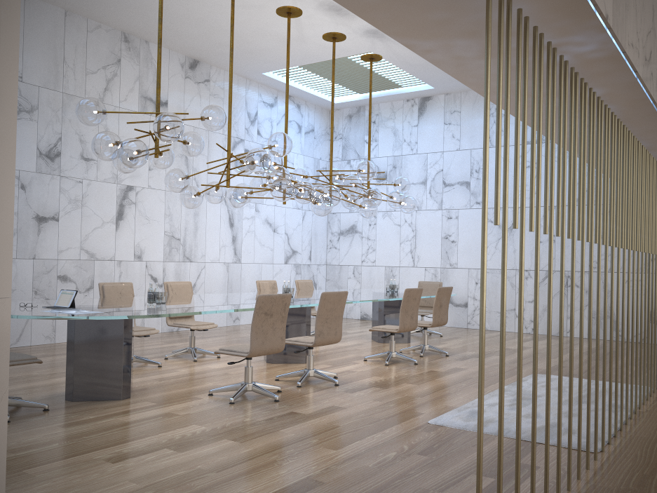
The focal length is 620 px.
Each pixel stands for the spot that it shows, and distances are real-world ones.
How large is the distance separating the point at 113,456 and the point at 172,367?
134 inches

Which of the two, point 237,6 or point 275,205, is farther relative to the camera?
point 275,205

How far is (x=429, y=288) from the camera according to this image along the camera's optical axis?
1170cm

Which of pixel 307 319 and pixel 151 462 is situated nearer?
pixel 151 462

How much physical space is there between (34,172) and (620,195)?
25.5 feet

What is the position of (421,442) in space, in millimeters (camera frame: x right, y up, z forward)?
(680, -1431, 4511)

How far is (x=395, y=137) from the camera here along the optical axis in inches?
554

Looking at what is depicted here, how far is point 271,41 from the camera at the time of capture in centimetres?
1048

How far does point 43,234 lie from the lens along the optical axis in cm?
911

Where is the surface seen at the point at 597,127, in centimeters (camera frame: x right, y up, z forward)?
(180, 79, 416)

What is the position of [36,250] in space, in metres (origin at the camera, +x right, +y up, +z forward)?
(-4.22, -0.05, 9.03)

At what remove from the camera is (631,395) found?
537cm

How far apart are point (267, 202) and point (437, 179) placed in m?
3.70

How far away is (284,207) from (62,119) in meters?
5.40

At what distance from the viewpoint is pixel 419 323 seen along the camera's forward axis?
29.4ft

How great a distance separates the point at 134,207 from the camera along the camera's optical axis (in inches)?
411

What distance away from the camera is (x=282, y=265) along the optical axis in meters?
13.7

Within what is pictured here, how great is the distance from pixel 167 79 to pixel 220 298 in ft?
17.1

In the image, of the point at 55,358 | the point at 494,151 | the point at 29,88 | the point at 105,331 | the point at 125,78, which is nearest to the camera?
the point at 105,331

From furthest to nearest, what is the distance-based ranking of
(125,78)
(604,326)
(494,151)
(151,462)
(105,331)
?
(494,151), (125,78), (105,331), (604,326), (151,462)

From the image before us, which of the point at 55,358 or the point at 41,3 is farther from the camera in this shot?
the point at 41,3

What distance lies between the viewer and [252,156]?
6.65 meters

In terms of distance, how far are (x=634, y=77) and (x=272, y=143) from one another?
4.02 meters
